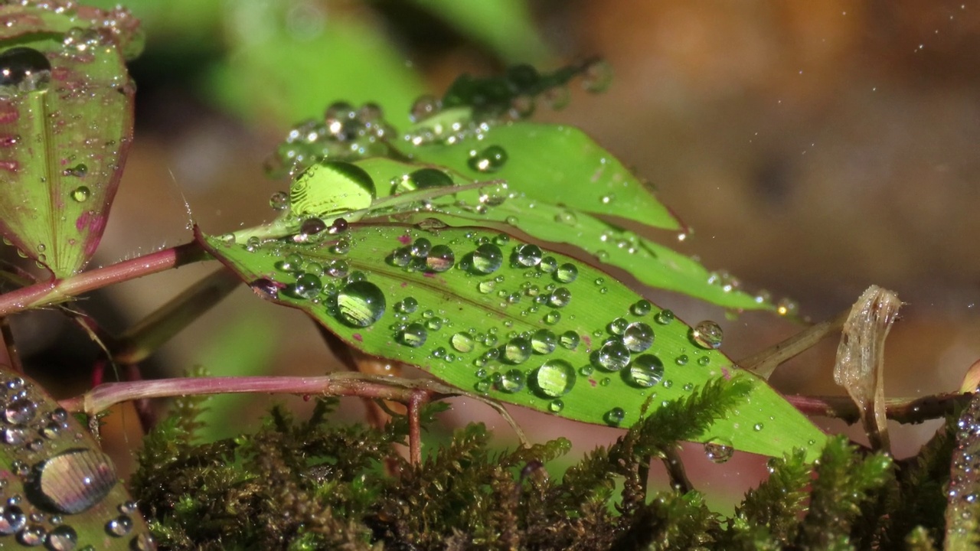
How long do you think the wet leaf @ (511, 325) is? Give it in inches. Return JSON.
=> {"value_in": 1.7}
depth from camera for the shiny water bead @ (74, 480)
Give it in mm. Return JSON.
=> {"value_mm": 46}
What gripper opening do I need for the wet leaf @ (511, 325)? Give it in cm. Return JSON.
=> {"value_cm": 1.0}
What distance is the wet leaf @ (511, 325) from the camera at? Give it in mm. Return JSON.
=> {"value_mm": 55}
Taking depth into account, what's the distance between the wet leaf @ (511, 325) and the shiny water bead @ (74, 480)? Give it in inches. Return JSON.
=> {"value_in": 1.1}
